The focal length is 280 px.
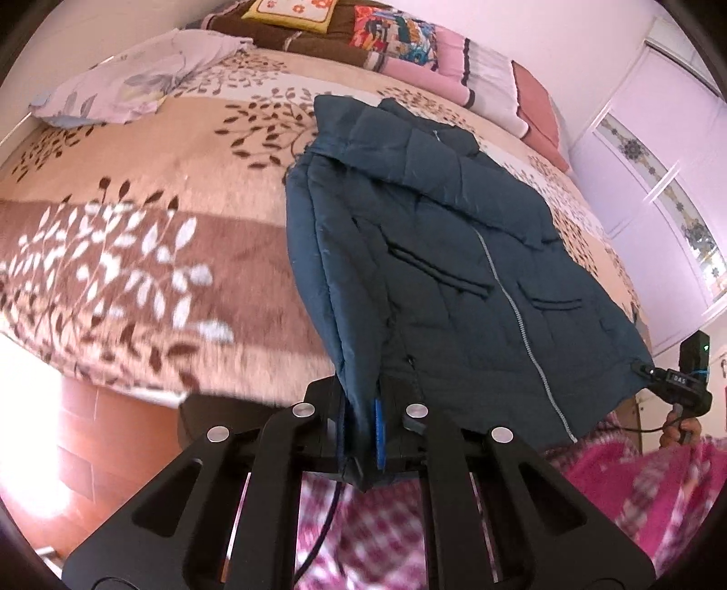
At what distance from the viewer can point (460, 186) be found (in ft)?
1.056

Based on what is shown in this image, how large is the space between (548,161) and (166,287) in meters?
1.504

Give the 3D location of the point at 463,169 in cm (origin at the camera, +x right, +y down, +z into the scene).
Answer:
(13.9, -15.9, 32.7)

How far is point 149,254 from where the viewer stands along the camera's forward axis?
21.5 centimetres

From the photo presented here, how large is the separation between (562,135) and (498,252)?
5.318 feet

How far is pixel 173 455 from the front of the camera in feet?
0.499

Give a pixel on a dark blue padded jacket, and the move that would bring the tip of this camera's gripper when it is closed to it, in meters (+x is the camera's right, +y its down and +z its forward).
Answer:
(435, 253), offset (0.081, -0.072, 0.154)

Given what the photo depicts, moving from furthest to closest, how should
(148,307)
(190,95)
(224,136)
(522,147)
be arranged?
(522,147), (190,95), (224,136), (148,307)

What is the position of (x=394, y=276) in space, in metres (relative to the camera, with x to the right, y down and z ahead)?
(0.032, -0.012, 0.250)

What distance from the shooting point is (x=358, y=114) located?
1.017 feet

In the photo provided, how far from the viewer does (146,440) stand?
0.148 meters

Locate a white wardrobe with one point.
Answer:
[658,181]

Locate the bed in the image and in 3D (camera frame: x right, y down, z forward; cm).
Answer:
[136, 236], at (-23.3, -5.5, 21.6)

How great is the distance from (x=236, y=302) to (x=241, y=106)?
0.399m

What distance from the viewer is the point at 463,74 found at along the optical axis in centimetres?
90.3

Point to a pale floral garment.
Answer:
(136,76)

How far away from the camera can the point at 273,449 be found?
2.42 inches

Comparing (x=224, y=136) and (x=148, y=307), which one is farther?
(x=224, y=136)

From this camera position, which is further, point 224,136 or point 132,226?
point 224,136

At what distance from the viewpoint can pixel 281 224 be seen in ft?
0.932

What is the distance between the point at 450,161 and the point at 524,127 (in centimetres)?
105.4
